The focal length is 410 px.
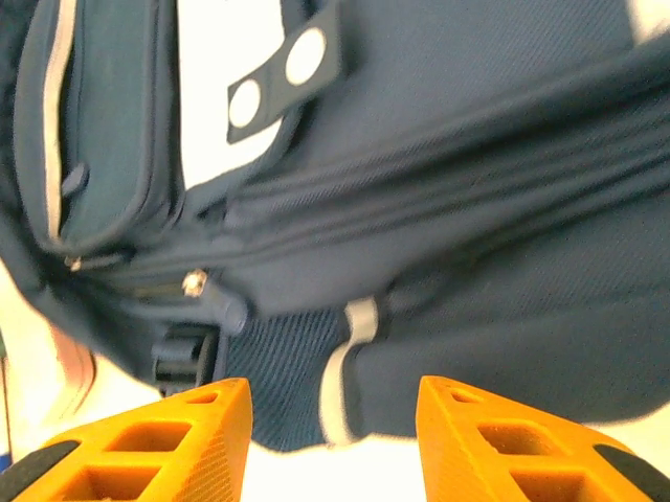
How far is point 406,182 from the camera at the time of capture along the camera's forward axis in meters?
0.11

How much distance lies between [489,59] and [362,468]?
0.16 metres

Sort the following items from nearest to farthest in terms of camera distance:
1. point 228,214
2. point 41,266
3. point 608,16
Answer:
point 608,16
point 228,214
point 41,266

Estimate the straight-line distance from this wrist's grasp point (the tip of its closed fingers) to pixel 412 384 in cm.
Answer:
3.2

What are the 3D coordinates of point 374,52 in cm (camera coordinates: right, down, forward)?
(1.0, -5.6, 11.5)

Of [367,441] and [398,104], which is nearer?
[398,104]

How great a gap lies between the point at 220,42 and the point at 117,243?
0.10m

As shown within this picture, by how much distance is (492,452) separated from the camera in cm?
6.2

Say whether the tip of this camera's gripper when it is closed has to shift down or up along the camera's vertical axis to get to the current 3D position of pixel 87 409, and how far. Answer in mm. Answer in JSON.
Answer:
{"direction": "down", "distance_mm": 83}

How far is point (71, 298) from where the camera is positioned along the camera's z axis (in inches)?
8.58

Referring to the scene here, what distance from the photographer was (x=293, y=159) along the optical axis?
0.13 meters

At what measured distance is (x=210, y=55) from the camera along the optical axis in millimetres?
152

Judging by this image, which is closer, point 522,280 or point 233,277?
point 522,280

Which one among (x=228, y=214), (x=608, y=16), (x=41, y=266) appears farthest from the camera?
(x=41, y=266)

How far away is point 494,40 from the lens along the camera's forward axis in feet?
0.32

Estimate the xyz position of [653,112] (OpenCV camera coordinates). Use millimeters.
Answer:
(67, -29, 85)

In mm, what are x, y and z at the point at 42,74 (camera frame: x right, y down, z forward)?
(-164, -98, 225)

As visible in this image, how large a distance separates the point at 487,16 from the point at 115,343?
0.691 ft

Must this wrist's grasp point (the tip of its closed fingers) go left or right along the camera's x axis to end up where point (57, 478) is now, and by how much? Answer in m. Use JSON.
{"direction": "left", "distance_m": 0.039}

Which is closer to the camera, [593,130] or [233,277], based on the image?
[593,130]

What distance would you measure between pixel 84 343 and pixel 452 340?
0.19 metres

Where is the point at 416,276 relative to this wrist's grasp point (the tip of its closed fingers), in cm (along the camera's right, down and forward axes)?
(2.3, -2.8, 2.9)

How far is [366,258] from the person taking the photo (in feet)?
0.41

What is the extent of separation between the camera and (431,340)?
0.12m

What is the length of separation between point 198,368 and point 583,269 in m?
0.14

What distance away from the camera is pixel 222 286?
6.22 inches

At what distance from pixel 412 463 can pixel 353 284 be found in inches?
3.34
